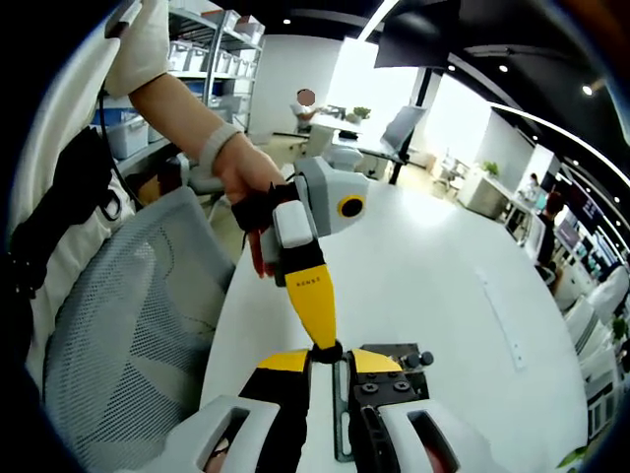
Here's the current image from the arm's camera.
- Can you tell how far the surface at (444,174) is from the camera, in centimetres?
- 356.7 cm.
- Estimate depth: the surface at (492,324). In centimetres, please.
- 33.1 cm.
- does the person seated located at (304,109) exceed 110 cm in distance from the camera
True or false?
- True.
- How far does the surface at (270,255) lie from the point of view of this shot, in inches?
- 5.9 in.
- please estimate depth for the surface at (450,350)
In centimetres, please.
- 27.4 cm.
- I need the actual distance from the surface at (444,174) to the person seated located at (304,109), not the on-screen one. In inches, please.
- 116.7 in.
